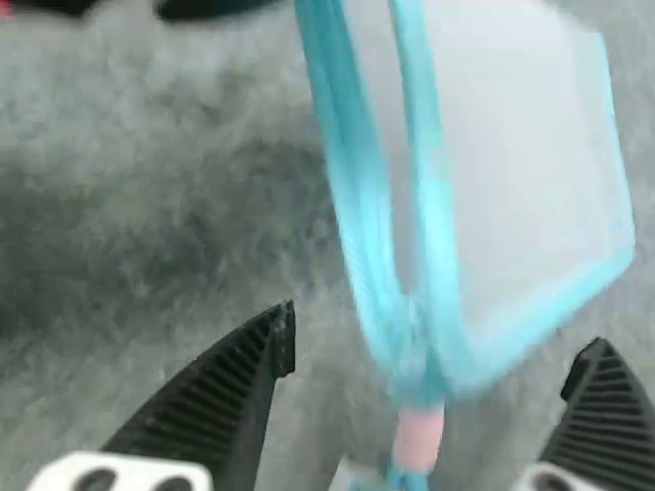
Query: From the camera, how far is the surface at (162, 127)?
Result: ~200 millimetres
Query: Quick one: depth of the surface at (373, 410)?
Result: ~204 millimetres
Query: Could you tell me how far apart the surface at (373, 410) and the surface at (179, 233) really are?
Result: ~114 millimetres
